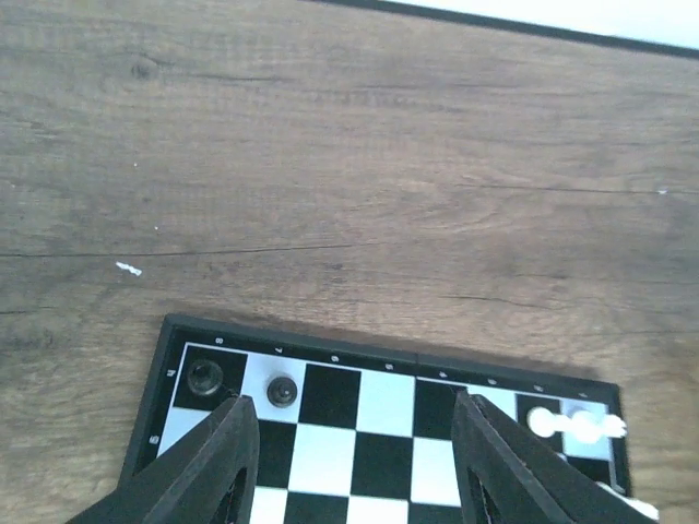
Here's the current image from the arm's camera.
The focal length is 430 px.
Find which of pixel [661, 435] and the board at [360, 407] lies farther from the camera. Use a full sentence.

Between pixel [661, 435] and the board at [360, 407], the greater distance from the camera belongs to pixel [661, 435].

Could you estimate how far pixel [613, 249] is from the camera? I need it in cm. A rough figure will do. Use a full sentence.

The estimated depth of pixel [613, 249] from the camera is 34 cm.

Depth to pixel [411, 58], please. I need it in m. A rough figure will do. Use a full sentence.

Looking through the camera, pixel [411, 58] is about 0.36 m away.

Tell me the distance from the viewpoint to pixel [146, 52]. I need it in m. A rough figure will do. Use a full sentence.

From the viewpoint of this photo, pixel [146, 52] is 0.30 m away.

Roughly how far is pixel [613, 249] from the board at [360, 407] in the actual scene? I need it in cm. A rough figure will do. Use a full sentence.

The distance from pixel [613, 249] to the board at [360, 407] is 24 cm.

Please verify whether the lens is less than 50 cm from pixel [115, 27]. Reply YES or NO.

YES.

